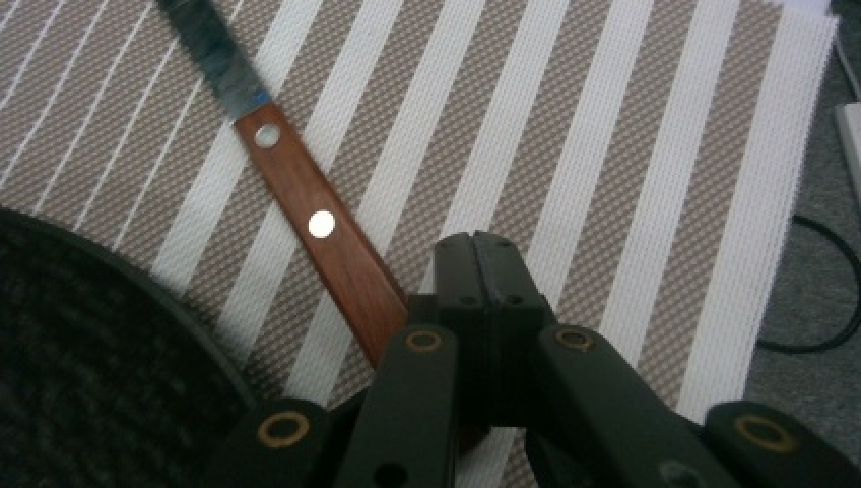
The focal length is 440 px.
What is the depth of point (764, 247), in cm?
11.1
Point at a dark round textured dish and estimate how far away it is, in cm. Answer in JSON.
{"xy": [92, 356], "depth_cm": 9.5}
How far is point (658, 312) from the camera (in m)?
0.109
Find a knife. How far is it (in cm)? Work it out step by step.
Pixel: (303, 204)
Endpoints: (266, 184), (312, 157)
Apparent size = √((312 − 266)² + (184 − 157)²) = 53 px
Real size ≈ 1.3 cm
Depth = focal length × real size / apparent size = 440 × 1.3 / 53 = 10.8 cm
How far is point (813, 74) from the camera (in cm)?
12.0
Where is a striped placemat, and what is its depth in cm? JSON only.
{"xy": [608, 131], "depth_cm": 11.8}
